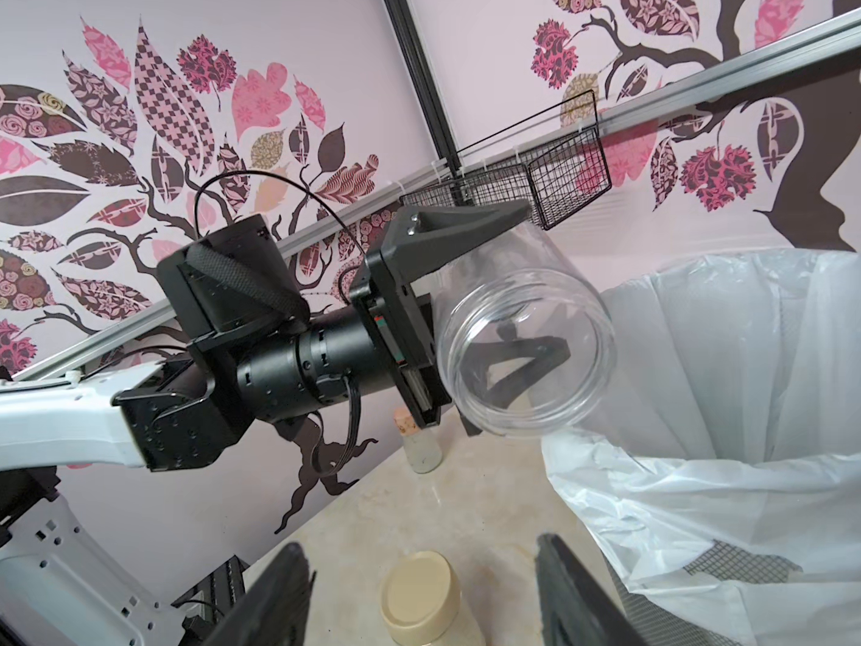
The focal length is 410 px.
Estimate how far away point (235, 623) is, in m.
0.07
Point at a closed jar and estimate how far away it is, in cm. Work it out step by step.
Position in the image: (435, 637)
Endpoints: (397, 644), (469, 610)
Span in pixels = sqrt((469 - 397)^2 + (644 - 610)^2) = 80 px
Physical span: about 7.8 cm
Depth = focal length * physical span / span in pixels = 410 * 7.8 / 80 = 40.0 cm
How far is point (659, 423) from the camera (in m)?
0.41
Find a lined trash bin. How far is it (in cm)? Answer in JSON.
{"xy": [801, 420], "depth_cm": 35.3}
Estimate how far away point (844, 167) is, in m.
0.44
